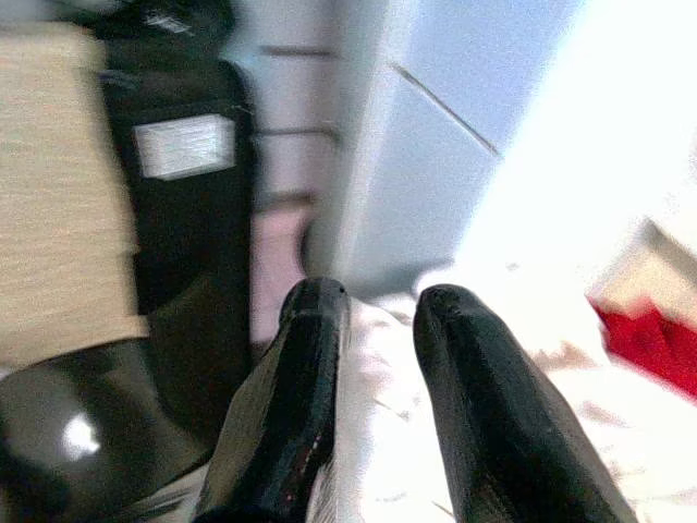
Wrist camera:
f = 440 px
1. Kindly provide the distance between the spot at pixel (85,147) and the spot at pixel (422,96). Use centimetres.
22.2
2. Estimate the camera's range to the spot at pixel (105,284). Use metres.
0.357
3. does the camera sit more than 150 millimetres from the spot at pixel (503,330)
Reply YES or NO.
NO
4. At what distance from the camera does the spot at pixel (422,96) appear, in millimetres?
280
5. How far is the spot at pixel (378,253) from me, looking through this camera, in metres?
0.372
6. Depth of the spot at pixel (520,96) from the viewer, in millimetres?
214
